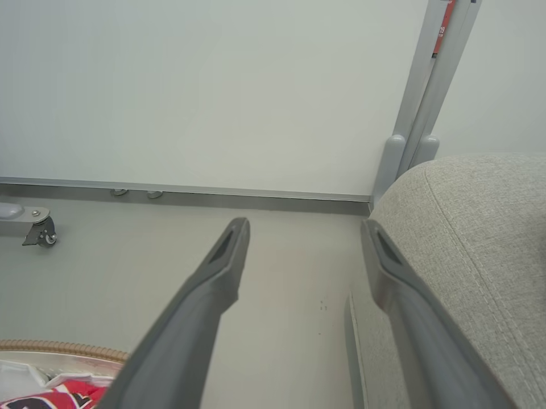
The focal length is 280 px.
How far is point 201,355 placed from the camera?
0.07 meters

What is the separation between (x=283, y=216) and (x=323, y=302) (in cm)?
24.4

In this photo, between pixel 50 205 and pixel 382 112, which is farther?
pixel 50 205

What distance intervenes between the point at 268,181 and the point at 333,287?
0.27 meters

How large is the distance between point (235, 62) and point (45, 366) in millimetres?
507

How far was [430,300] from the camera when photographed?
69 millimetres

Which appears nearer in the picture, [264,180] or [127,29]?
[127,29]

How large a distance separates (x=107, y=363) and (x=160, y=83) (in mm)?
444

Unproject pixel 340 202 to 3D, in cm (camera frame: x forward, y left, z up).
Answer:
(73.7, -18.1, 0.5)

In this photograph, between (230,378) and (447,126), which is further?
(447,126)

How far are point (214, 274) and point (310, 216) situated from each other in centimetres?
62.0

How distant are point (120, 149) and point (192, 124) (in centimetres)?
17.9

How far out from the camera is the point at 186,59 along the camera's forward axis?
1.598 ft

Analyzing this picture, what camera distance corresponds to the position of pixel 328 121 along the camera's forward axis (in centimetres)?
53.3

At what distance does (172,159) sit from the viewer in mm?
621

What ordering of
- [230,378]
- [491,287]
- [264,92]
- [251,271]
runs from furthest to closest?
1. [251,271]
2. [264,92]
3. [230,378]
4. [491,287]

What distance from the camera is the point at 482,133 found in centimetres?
51.9

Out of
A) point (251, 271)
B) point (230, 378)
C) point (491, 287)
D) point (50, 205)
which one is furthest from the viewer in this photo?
point (50, 205)

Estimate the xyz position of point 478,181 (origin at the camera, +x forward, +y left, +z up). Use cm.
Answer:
(24.4, -19.2, 2.1)

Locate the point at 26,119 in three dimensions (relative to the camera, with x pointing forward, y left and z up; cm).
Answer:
(58.7, 50.4, 17.4)

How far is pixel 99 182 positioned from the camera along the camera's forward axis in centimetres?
68.1

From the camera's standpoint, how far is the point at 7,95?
555mm

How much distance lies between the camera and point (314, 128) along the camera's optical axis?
0.54 metres
